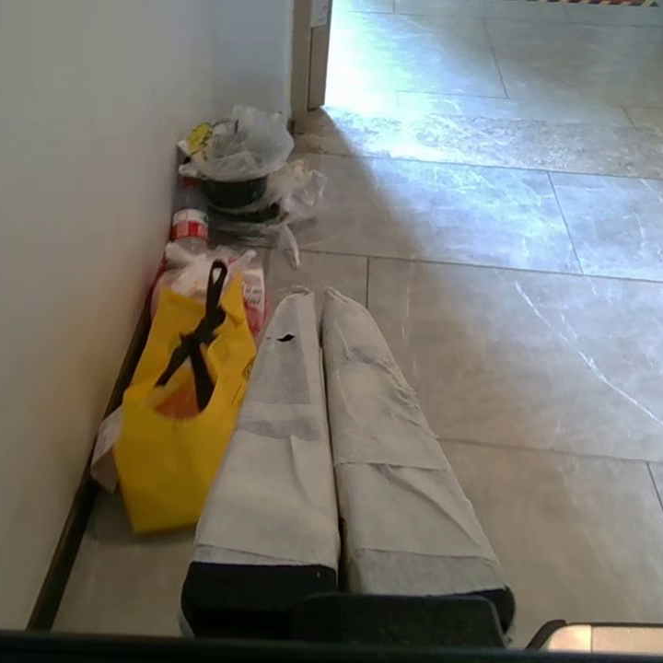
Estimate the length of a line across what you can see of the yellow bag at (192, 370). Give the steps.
True size ≈ 35.7 cm
Opposite edges: (138, 532), (226, 269)
Size in the image = √((226 − 138)² + (532 − 269)²) = 277 px
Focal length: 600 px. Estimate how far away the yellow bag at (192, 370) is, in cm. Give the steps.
Distance from the camera = focal length × true size ÷ size in the image = 600 × 35.7 ÷ 277 = 77.3 cm
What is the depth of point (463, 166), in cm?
143.0
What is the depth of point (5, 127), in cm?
53.8
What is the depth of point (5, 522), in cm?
62.0
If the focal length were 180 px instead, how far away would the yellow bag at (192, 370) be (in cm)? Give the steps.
Distance from the camera = focal length × true size ÷ size in the image = 180 × 35.7 ÷ 277 = 23.2 cm
